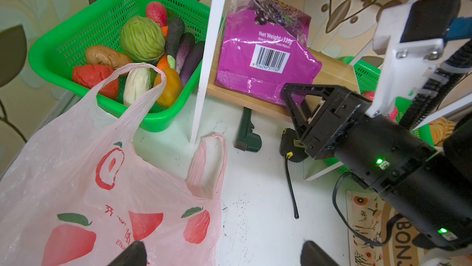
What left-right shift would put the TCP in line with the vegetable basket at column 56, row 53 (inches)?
11.9 in left.

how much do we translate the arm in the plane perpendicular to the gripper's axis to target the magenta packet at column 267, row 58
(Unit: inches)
2.1 in right, 3.5 in up.

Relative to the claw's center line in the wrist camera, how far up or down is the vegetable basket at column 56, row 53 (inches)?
3.8 in up.

